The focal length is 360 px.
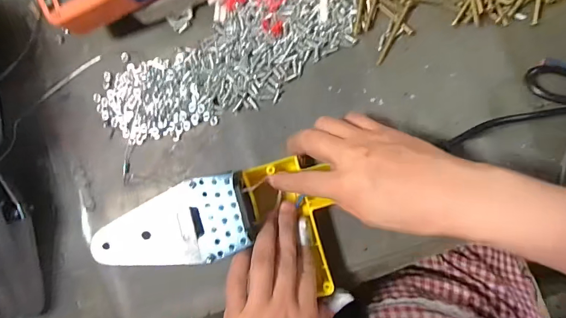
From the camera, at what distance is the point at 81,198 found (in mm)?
339

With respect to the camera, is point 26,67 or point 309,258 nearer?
point 309,258

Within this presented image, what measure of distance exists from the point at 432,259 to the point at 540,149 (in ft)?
0.586

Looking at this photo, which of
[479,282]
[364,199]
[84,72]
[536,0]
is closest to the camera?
[364,199]

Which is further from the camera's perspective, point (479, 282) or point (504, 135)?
point (479, 282)

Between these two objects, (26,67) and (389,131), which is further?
(26,67)

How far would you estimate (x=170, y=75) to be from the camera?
1.089ft

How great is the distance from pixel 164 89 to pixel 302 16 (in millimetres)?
142

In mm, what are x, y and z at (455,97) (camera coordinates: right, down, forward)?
(145, -52, 303)

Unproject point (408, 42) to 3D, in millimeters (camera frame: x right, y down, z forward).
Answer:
(108, -100, 309)

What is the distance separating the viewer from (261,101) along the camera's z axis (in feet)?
1.064

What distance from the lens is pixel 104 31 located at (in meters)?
0.354

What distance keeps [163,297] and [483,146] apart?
0.311 metres

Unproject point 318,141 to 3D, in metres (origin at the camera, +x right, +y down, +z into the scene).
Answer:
(0.026, -0.013, 0.264)

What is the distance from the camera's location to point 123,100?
34.0 cm

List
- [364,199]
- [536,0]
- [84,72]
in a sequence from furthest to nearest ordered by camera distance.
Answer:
1. [84,72]
2. [536,0]
3. [364,199]

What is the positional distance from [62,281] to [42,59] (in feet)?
0.716

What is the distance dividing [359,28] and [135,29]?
0.212m

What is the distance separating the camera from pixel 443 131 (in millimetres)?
304

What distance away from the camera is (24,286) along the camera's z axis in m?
0.335

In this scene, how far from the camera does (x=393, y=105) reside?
0.310m

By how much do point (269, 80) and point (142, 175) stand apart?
0.484ft

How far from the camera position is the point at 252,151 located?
325 millimetres
